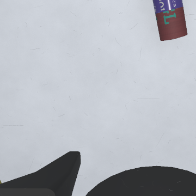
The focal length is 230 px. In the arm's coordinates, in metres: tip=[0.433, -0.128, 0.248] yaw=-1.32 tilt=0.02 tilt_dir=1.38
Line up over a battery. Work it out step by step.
Battery: at (170, 19)
Going straight down, the gripper lands at: (138, 83)
Error right in the image ≈ 0.033 m
Error up in the image ≈ 0.083 m
Image right, in the arm's axes = (cos(yaw), sin(yaw)) = (cos(-1.32), sin(-1.32)) = (0.248, -0.969)
Image up, in the arm's axes = (-sin(yaw), cos(yaw)) = (0.969, 0.248)
Move = error right × image right + error up × image up = 0.033 × (0.248, -0.969) + 0.083 × (0.969, 0.248) = (0.089, -0.011) m
New position = tip + move = (0.433, -0.128) + (0.089, -0.011) = (0.522, -0.139) m
Length of the move = √(0.089² + (-0.011)²) = 0.090 m
Lined up before moving (within 0.02 m)? 0.090 ≥ 0.02, so no
